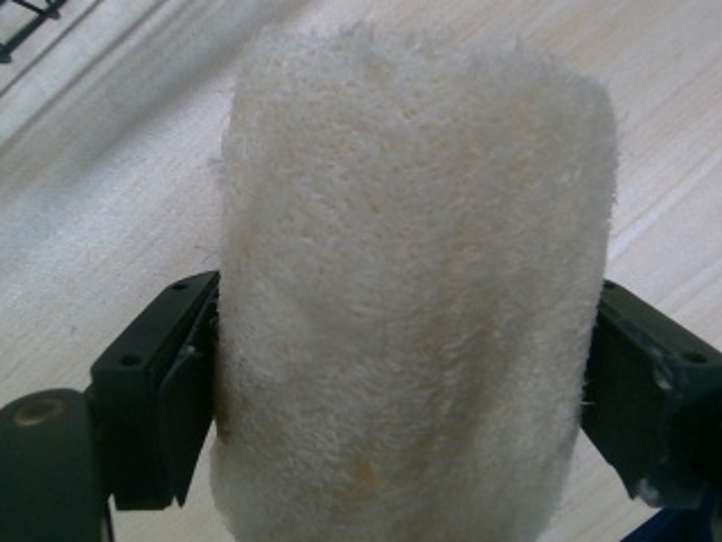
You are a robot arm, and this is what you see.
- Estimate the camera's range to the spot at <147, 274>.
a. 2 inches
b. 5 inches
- b. 5 inches
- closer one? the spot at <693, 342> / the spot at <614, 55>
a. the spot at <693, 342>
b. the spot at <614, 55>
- a. the spot at <693, 342>
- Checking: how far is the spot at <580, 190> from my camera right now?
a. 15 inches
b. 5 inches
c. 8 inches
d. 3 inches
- d. 3 inches
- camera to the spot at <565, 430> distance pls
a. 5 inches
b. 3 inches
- b. 3 inches
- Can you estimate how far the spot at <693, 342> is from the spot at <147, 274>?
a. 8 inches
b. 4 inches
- b. 4 inches
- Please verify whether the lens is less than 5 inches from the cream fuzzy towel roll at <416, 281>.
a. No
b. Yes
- b. Yes
